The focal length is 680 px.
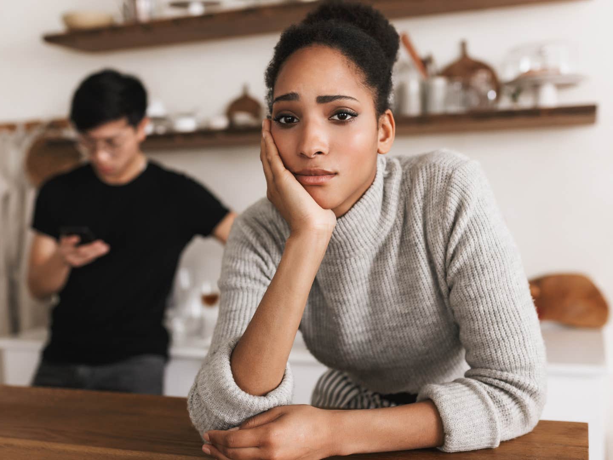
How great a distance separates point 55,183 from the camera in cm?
219

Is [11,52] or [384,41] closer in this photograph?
[384,41]

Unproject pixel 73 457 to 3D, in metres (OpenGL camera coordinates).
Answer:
(-0.32, -0.31, -0.93)

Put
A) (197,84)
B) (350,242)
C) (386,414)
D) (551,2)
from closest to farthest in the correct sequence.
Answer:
(386,414), (350,242), (551,2), (197,84)

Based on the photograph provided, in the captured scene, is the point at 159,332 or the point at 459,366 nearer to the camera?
the point at 459,366

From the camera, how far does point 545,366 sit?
0.98m

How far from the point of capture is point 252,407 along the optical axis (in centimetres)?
91

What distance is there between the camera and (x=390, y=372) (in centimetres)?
116

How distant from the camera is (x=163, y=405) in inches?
45.3

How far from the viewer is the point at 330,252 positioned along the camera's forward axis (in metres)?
1.10

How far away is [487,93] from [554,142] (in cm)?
31

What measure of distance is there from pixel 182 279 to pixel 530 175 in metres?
1.37

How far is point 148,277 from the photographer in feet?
7.03

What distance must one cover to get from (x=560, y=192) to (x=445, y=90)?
1.78ft

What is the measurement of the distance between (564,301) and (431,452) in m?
1.67

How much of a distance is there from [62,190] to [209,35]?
93 cm

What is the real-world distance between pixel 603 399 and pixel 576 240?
645 mm

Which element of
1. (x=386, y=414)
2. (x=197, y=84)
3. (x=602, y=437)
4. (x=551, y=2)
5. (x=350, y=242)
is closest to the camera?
(x=386, y=414)

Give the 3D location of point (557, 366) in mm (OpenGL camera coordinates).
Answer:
(716, -390, -1965)

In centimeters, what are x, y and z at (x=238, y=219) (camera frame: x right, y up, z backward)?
(-12, 2, -117)

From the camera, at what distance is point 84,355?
2.07 meters

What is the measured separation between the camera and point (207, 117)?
2.81 m

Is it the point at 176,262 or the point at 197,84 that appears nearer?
the point at 176,262
